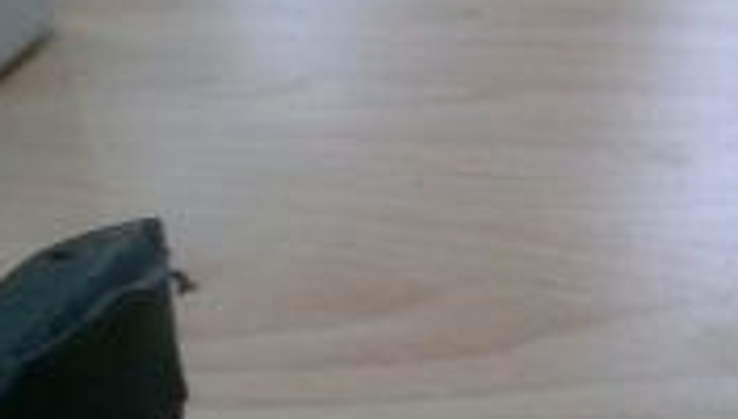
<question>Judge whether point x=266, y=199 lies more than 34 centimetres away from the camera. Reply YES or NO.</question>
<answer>NO</answer>
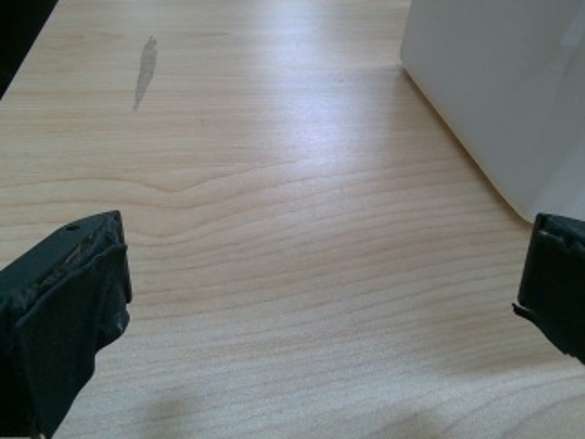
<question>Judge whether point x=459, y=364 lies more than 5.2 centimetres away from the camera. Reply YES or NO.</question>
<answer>YES</answer>
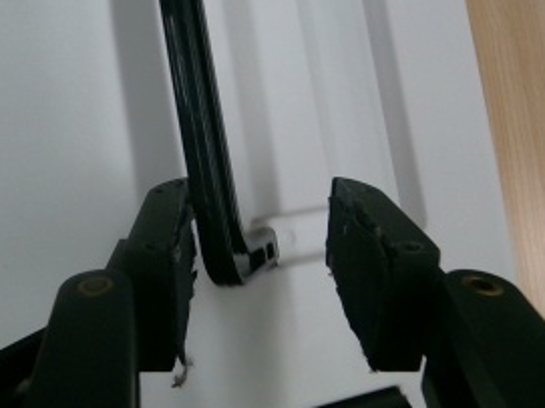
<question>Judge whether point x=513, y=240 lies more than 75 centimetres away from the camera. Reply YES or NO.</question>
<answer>NO</answer>
